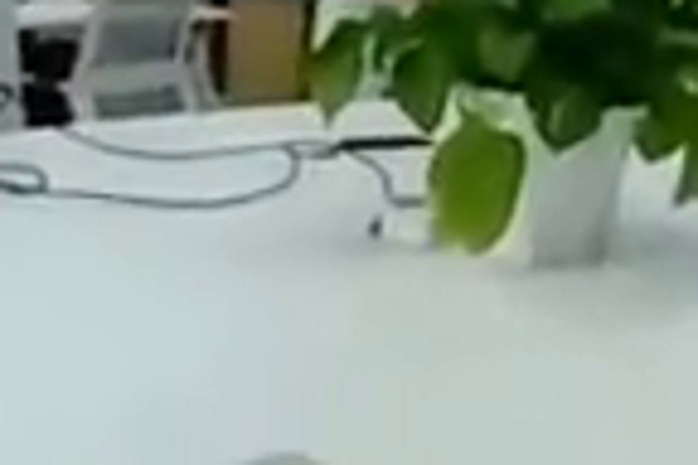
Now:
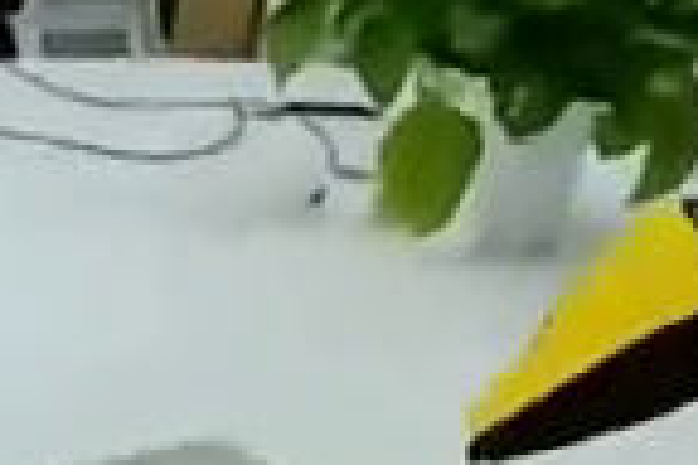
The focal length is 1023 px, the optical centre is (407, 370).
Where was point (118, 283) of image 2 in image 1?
[190, 323]
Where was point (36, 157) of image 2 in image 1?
[102, 214]
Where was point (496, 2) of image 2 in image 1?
[524, 22]
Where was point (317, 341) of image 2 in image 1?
[384, 359]
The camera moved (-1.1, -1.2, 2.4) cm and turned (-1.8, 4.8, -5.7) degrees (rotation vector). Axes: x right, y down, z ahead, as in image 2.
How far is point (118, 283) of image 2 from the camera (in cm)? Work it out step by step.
In image 1: (190, 323)
Lens distortion: too large to triangulate
Depth by eye: about 55.9 cm
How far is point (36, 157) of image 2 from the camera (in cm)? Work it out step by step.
In image 1: (102, 214)
Lens distortion: too large to triangulate
Depth by eye: about 75.7 cm
